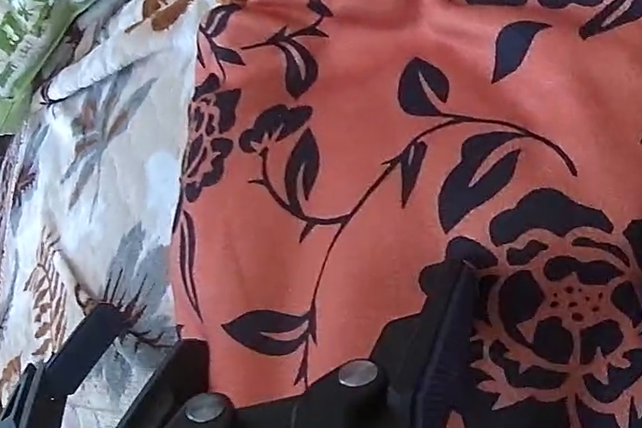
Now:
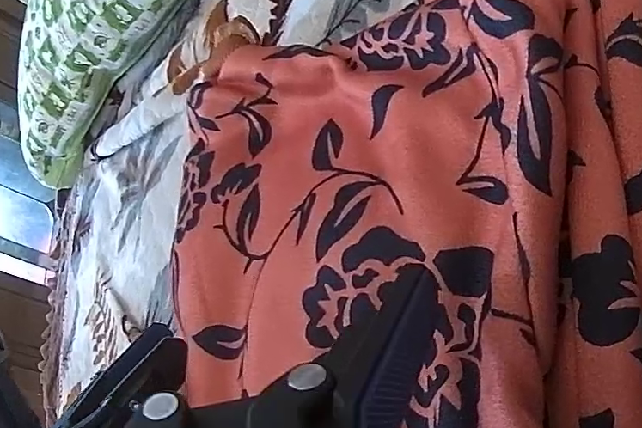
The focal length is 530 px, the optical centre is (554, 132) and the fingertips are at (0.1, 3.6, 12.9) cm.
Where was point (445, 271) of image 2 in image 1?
[638, 243]
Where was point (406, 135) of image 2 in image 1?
[570, 81]
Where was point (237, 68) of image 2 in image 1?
out of view
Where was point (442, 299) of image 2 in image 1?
[628, 276]
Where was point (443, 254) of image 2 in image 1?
[635, 224]
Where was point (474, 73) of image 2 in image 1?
out of view
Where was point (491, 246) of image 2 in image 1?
out of view
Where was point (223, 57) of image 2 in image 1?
out of view
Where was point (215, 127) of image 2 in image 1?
[238, 60]
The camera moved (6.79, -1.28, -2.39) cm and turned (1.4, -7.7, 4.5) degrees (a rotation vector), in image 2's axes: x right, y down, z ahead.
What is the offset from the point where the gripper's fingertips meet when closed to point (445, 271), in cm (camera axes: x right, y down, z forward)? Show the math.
Match in image 1: (638, 243)
Lens distortion: small
With the camera's turn undone = (638, 243) rotated by (-1.4, 7.7, -4.5) degrees = (723, 250)
Disparity in x = 723 - 445 = 278 px
Pixels from centre = 723 - 554 = 169 px
Depth = (focal length × move right - pixels from centre × move ahead) / disparity = (530 × 6.79 - 169 × (-2.39)) / 278 = (3598.7 - (-403.91)) / 278 = 4002.61 / 278 = 14.4 cm
Right of the camera ≈ -3.1 cm
Down from the camera ≈ 3.9 cm
Offset = (right, down, depth) - fingertips = (-3.1, 3.9, 14.4) - (0.1, 3.6, 12.9) = (-3.2, 0.3, 1.5) cm
Between the fingers? maybe
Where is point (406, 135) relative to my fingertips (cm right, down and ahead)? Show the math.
Match in image 1: (570, 81)
Lens distortion: small
With the camera's turn undone = (570, 81) rotated by (-1.4, 7.7, -4.5) degrees = (638, 90)
Disparity in x = 638 - 406 = 232 px
Pixels from centre = 638 - 554 = 84 px
Depth = (focal length × move right - pixels from centre × move ahead) / disparity = (530 × 6.79 - 84 × (-2.39)) / 232 = (3598.7 - (-200.76)) / 232 = 3799.46 / 232 = 16.4 cm
Right of the camera = (x - centre x) × depth / focal length = (406 - 554) × 16.4 / 530 = -4.6 cm
Down from the camera = (y - centre y) × depth / focal length = (135 - 132) × 16.4 / 530 = 0.1 cm
Offset = (right, down, depth) - fingertips = (-4.6, 0.1, 16.4) - (0.1, 3.6, 12.9) = (-4.7, -3.5, 3.5) cm
Between the fingers? no
